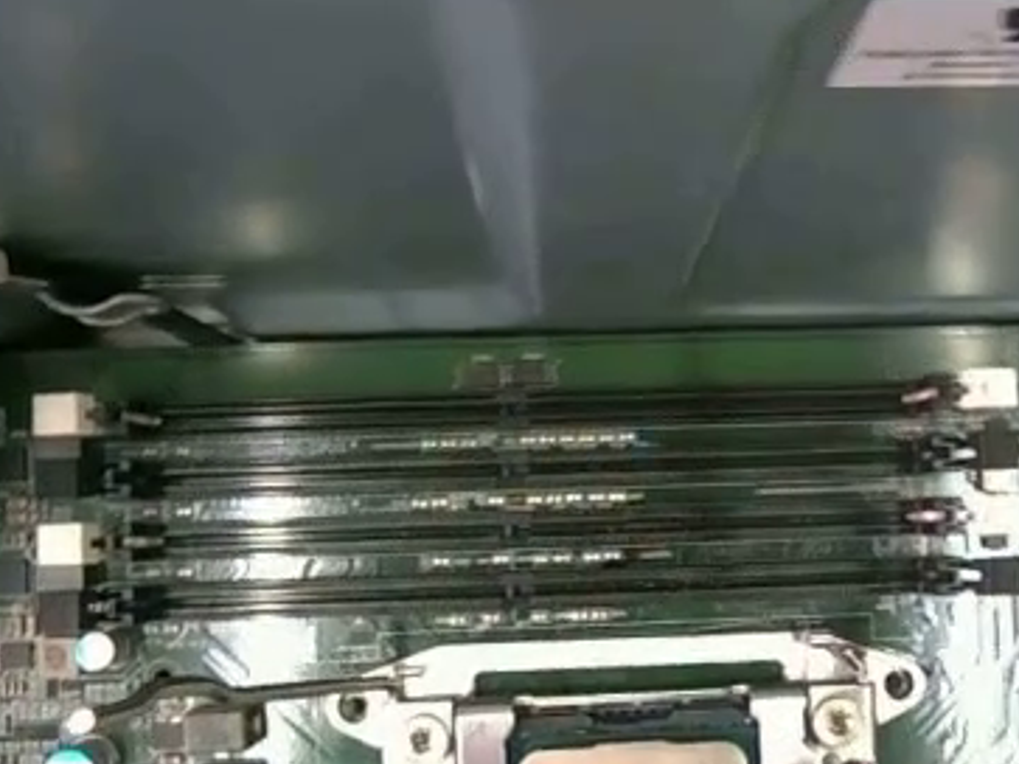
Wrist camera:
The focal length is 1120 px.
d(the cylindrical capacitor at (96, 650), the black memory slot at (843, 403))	0.131 meters
